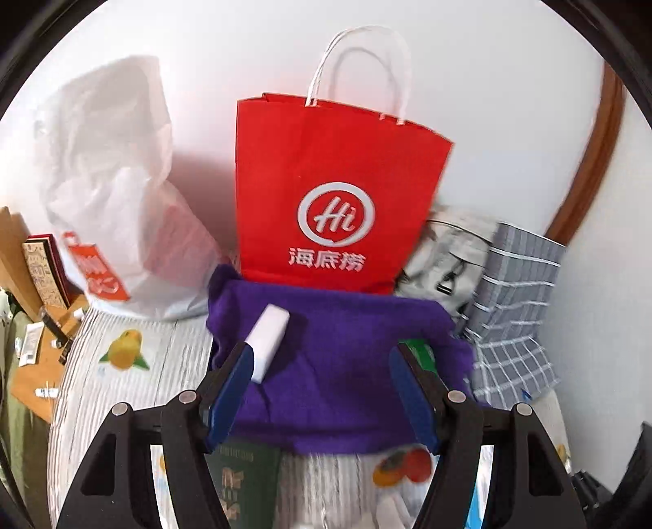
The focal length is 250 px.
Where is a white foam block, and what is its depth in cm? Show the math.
Location: (265, 337)
Edge pixels: (248, 335), (277, 349)
Size in the image = √((277 - 248)² + (349 - 335)²) = 32 px
Physical size ≈ 3.6 cm
Depth = focal length × physical size / size in the image = 250 × 3.6 / 32 = 28.1 cm
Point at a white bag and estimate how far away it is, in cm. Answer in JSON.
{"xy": [146, 258], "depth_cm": 19.7}
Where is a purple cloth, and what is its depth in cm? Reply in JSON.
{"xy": [327, 395], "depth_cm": 28.1}
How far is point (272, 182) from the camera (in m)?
0.240
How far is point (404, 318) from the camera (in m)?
0.377
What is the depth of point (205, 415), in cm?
6.5
